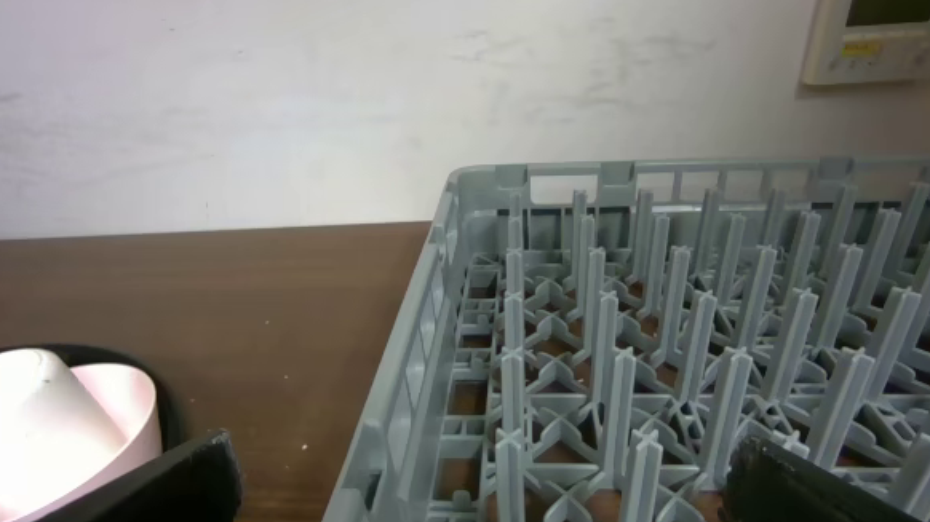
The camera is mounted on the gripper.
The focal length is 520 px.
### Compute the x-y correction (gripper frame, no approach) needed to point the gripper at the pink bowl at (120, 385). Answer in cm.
22cm to the left / 12cm down.

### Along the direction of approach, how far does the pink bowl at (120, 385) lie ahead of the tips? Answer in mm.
~184mm.

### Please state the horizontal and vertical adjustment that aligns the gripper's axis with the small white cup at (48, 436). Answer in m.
0.22m to the left / 0.11m down.

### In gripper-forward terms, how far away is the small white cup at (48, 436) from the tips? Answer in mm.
~125mm.

